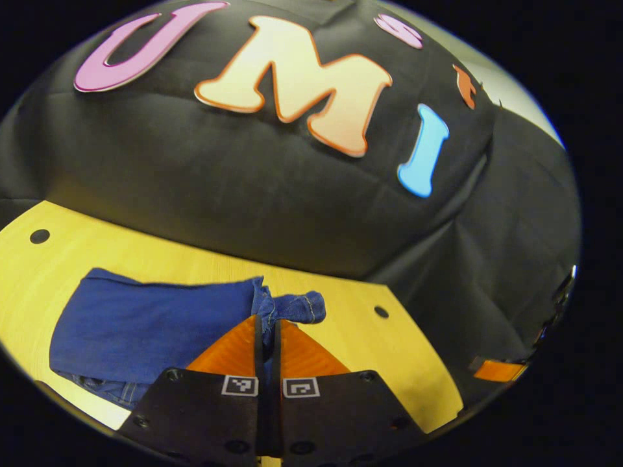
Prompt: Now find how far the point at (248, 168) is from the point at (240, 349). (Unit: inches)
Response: Approximately 15.4 in.

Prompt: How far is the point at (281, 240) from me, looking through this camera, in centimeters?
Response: The point at (281, 240) sits about 49.7 cm away.

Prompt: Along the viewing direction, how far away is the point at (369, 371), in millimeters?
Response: Approximately 66 mm.

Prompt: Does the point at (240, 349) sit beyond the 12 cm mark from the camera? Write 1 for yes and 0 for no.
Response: 0

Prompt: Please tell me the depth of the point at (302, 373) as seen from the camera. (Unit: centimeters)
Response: It's 7.1 cm away.

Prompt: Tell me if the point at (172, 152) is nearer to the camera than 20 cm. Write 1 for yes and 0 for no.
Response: 0

